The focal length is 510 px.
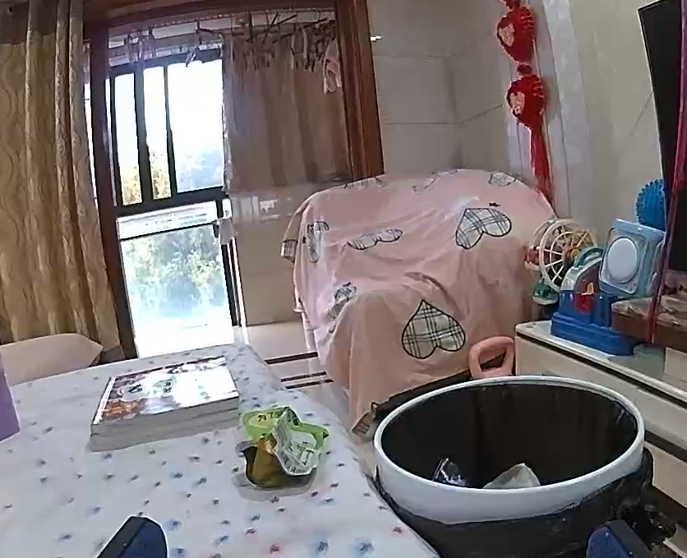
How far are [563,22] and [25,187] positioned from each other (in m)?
2.426

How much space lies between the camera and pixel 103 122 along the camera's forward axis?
7.790 ft

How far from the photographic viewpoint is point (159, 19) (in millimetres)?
2538

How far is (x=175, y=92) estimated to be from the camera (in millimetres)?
3743

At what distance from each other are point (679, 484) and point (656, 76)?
96.1cm

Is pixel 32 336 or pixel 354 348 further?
pixel 32 336

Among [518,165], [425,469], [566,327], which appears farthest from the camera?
[518,165]

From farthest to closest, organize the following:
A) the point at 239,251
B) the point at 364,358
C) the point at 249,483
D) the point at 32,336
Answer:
the point at 239,251
the point at 32,336
the point at 364,358
the point at 249,483

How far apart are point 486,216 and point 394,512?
1.501 meters

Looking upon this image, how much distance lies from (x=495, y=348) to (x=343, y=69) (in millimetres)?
1883

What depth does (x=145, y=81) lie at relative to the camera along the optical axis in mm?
3699

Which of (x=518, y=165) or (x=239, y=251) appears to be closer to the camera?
(x=518, y=165)

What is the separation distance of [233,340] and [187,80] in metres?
2.120

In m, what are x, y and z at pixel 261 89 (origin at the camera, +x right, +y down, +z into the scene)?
(-0.628, -1.467, 3.668)

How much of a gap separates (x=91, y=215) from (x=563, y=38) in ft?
7.047

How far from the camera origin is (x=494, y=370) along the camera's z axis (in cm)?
161.7

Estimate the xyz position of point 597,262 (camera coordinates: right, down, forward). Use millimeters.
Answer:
(761, -75, 1400)

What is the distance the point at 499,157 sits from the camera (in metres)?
2.258

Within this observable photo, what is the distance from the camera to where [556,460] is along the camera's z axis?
0.412 meters

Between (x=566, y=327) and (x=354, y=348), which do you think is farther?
(x=354, y=348)

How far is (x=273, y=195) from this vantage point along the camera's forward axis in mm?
3794

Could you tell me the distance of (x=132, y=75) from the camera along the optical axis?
3650 mm

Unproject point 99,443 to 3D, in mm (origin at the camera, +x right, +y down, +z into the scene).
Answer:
(-252, 156, 454)
